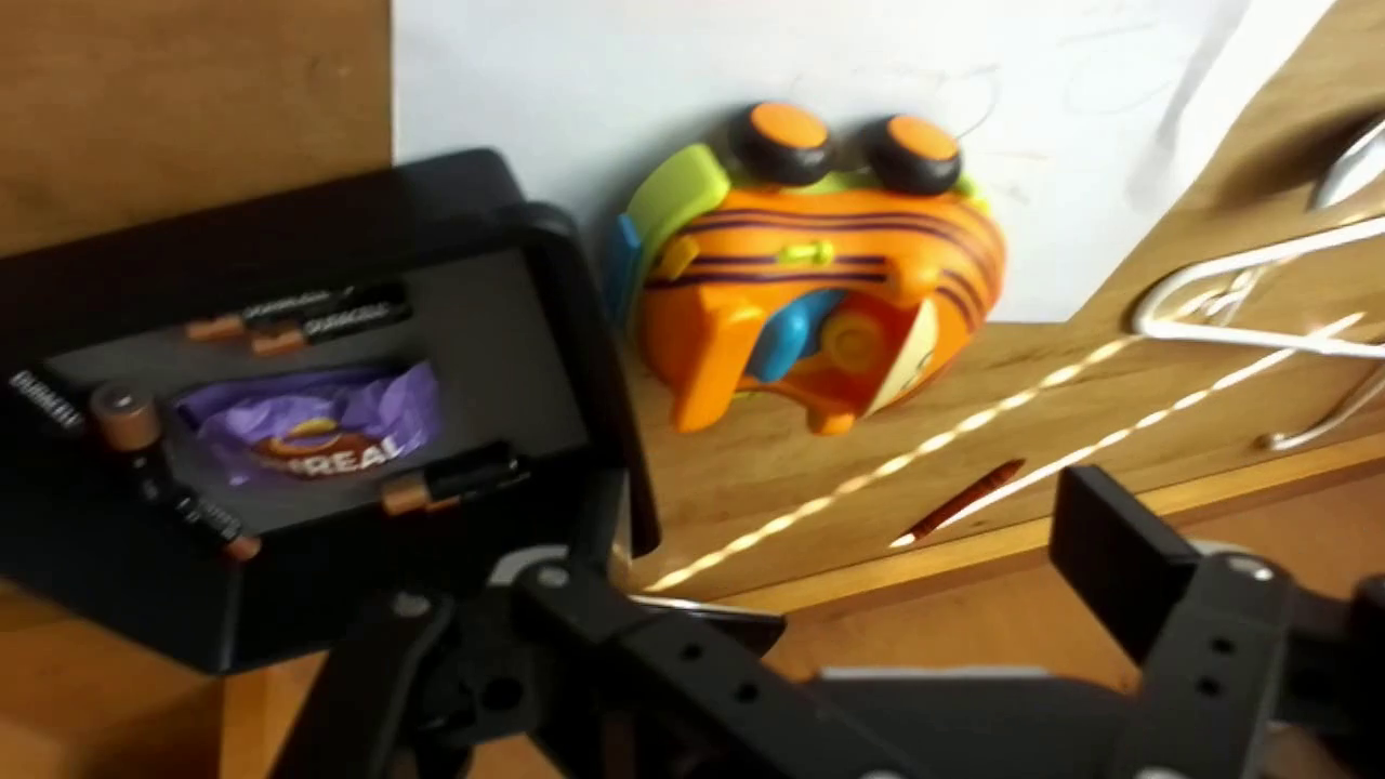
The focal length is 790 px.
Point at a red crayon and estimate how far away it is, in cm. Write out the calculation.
Pixel: (962, 503)
Endpoints: (908, 537), (1025, 459)
Span in pixels = √((1025 - 908)² + (537 - 459)²) = 141 px
Physical span ≈ 8.8 cm
Distance = focal length · physical span / span in pixels = 790 · 8.8 / 141 = 49.3 cm
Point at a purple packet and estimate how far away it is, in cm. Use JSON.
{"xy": [314, 427], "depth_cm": 23.8}
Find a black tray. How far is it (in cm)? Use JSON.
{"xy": [590, 337], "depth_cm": 19.9}
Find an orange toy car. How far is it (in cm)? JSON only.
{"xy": [806, 242], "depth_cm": 20.7}
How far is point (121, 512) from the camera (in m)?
0.252
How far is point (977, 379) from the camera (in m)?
0.379
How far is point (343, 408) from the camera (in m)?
0.240
